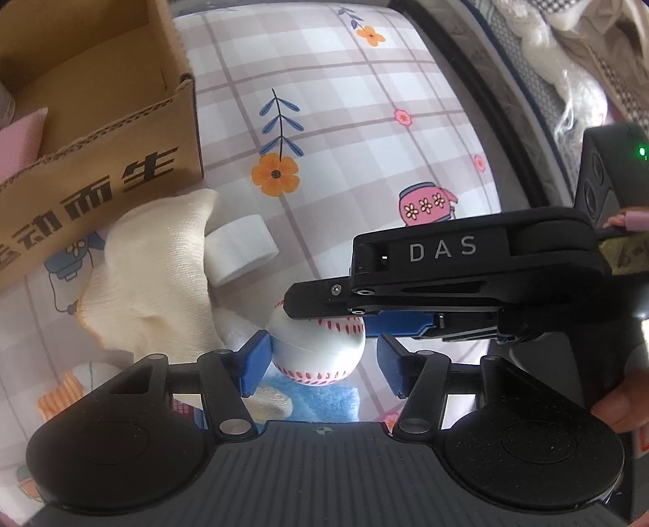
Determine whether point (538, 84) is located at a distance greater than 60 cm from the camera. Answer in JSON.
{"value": false}
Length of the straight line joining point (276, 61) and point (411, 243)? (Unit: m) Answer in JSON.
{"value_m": 0.238}
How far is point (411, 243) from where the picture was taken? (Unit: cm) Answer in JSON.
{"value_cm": 9.1}
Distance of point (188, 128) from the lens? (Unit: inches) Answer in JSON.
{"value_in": 4.9}
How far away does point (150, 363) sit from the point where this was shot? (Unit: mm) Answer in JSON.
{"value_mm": 84}
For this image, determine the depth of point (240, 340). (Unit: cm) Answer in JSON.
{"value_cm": 18.9}
